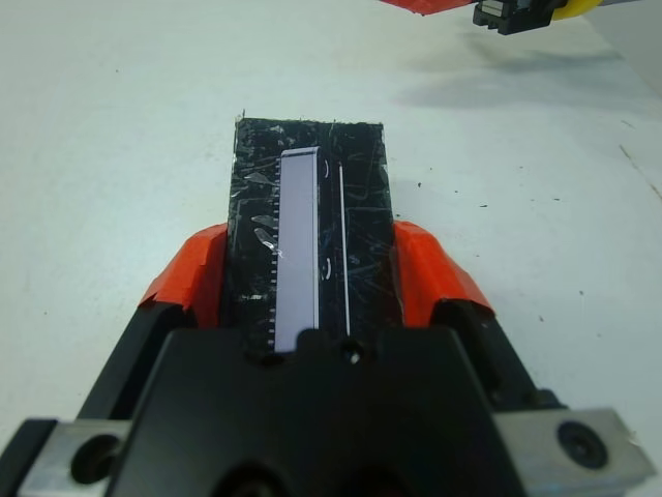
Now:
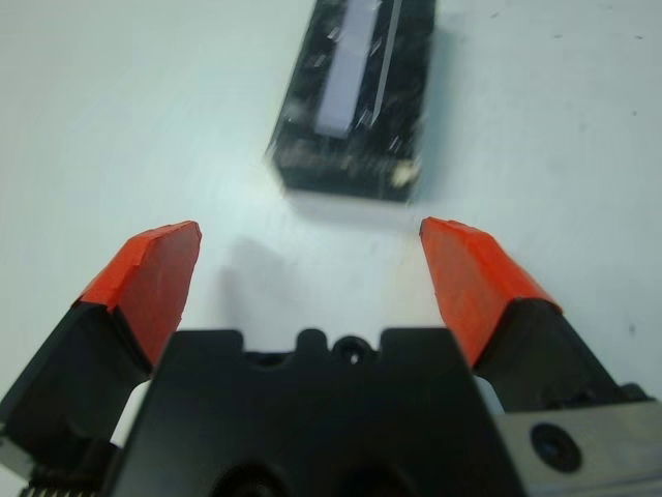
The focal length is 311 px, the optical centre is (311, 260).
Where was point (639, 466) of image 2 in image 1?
on the gripper
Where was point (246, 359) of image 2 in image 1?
on the gripper
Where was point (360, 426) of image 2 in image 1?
on the gripper
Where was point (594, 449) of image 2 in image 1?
on the gripper
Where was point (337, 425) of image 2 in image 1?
on the gripper
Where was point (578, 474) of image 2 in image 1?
on the gripper
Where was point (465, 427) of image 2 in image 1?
on the gripper
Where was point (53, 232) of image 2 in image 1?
out of view
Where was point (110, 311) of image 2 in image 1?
on the gripper
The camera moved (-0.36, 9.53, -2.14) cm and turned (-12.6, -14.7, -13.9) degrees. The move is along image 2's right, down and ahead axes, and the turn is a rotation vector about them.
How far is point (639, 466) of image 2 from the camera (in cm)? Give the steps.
In image 1: it moves with the camera, so can't triangulate
Depth by eye ~ 4.2 cm
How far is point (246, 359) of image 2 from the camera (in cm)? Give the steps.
In image 1: it moves with the camera, so can't triangulate
Depth by eye ~ 5.5 cm
